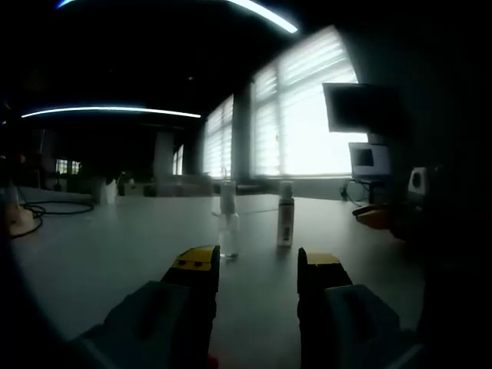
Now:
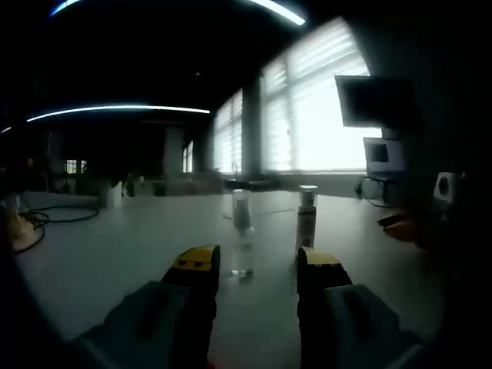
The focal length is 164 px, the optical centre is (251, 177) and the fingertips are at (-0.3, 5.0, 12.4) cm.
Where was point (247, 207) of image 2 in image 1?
[233, 195]
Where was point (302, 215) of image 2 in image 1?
[282, 206]
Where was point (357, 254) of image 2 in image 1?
[344, 249]
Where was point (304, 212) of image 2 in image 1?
[283, 203]
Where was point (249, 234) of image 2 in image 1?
[234, 220]
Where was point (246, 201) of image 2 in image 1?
[233, 190]
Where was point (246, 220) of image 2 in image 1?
[231, 206]
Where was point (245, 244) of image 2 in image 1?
[230, 229]
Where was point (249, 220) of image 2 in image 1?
[234, 207]
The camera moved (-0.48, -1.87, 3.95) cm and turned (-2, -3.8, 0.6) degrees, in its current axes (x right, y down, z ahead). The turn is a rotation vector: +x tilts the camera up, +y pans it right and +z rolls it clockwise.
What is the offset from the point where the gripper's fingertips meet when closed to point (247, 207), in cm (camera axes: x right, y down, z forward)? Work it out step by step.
In image 1: (233, 195)
Lens distortion: small
Corrected for the turn = (233, 195) rotated by (2, 3.8, -0.6) degrees = (244, 189)
Disparity in y = 189 - 207 = -18 px
Pixels from centre = 189 - 177 = 12 px
Depth = (focal length * move down - pixels from centre * move ahead) / disparity = (164 * (-1.87) - 12 * 3.95) / (-18) = (-306.68 - 47.4) / (-18) = -354.08 / (-18) = 19.7 cm
Right of the camera ~ -0.4 cm
Down from the camera ~ 3.8 cm
From the fingertips = (right, down, depth) - fingertips = (-0.4, 3.8, 19.7) - (-0.3, 5.0, 12.4) = (-0.1, -1.2, 7.3) cm
Between the fingers? no
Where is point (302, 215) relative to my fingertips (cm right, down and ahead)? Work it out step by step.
In image 1: (282, 206)
Lens distortion: too large to triangulate
Depth ~ 24.2 cm
Right of the camera ~ 8.1 cm
Down from the camera ~ 6.0 cm
From the fingertips = (right, down, depth) - fingertips = (8.1, 6.0, 24.2) - (-0.3, 5.0, 12.4) = (8.4, 1.0, 11.8) cm
Between the fingers? no
